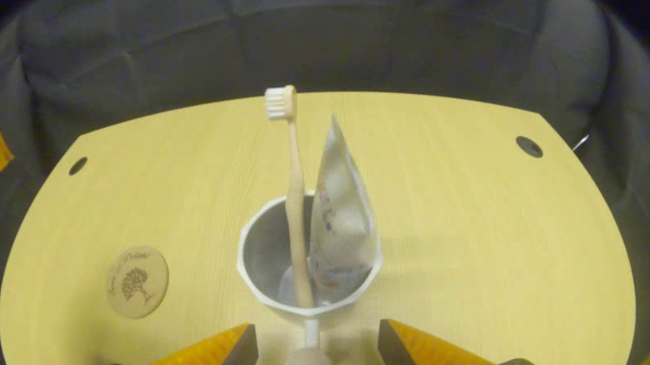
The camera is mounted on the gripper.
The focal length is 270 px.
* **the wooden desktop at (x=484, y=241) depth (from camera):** 22.7 cm.
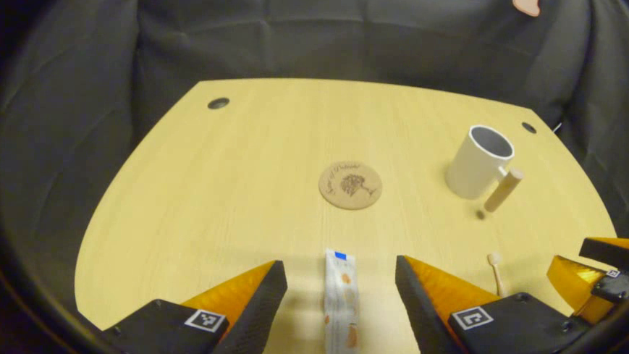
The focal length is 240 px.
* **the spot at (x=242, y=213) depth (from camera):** 30.9 cm.
